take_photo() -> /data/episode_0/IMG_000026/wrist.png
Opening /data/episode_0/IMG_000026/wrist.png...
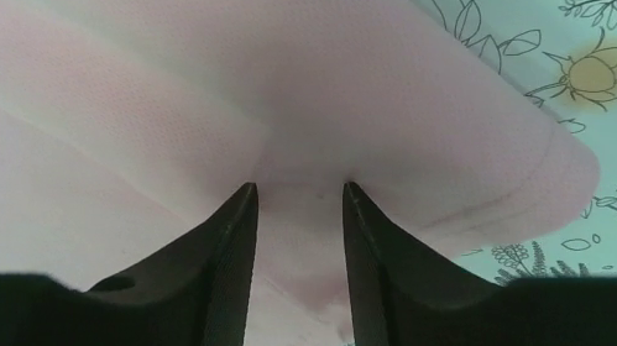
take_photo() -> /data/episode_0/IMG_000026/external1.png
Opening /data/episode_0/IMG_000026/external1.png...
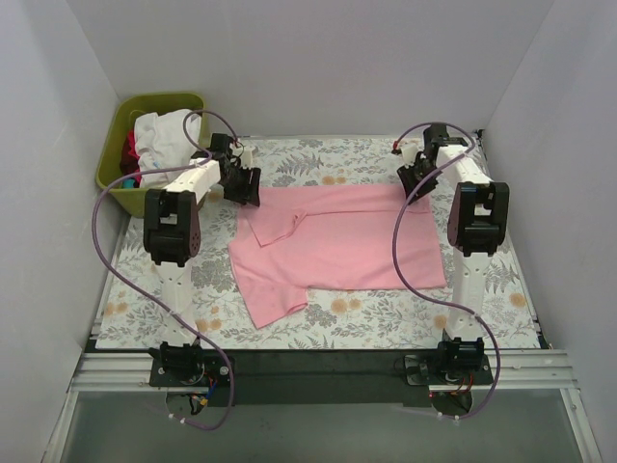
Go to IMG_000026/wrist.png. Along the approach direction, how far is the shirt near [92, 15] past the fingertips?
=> About 29 mm, forward only.
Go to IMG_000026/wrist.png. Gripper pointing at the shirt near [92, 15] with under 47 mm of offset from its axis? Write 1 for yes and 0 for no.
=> 0
